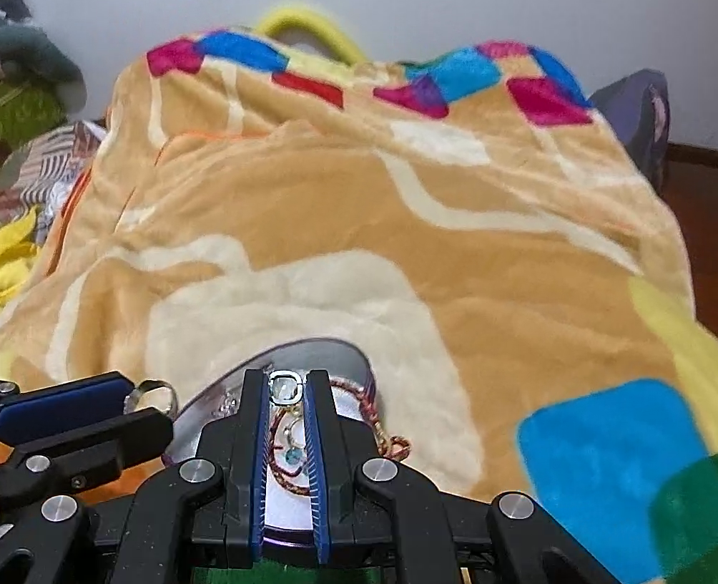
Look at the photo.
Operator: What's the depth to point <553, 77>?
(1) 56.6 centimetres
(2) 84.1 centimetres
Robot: 1
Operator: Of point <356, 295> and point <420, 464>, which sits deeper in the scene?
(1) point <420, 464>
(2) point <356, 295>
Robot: 2
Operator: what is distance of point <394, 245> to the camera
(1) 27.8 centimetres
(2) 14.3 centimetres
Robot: 1
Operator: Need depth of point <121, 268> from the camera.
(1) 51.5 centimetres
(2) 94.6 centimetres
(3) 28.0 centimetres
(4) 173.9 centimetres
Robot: 3
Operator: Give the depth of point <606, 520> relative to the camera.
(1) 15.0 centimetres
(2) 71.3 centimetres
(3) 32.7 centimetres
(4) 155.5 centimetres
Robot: 1
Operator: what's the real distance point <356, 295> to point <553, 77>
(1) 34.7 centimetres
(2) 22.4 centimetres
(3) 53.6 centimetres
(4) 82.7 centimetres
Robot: 3
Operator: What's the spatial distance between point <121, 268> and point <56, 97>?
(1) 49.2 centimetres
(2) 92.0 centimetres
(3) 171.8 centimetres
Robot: 3
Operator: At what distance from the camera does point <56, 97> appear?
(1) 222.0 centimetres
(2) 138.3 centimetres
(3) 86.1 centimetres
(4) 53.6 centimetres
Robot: 2
